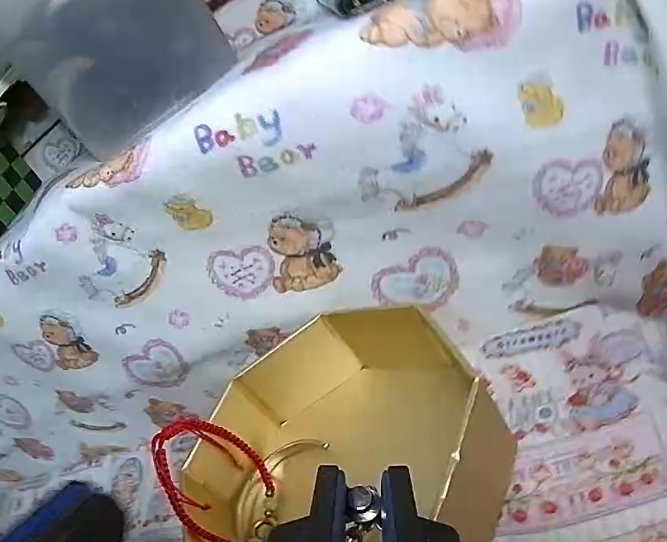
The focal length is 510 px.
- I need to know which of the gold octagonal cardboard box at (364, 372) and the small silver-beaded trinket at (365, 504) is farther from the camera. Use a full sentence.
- Of the gold octagonal cardboard box at (364, 372) and the small silver-beaded trinket at (365, 504), the one with the larger depth is the gold octagonal cardboard box.
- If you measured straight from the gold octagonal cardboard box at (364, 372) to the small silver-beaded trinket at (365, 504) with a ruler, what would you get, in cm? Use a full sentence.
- The gold octagonal cardboard box at (364, 372) and the small silver-beaded trinket at (365, 504) sit about 12.3 centimetres from each other.
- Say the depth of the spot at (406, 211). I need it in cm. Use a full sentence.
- Seen from the camera, the spot at (406, 211) lies at a depth of 18.4 centimetres.
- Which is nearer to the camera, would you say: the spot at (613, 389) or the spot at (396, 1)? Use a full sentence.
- In the depth comparison of the spot at (613, 389) and the spot at (396, 1), the closer one is the spot at (396, 1).
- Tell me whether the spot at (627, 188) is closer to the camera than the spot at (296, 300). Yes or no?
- yes
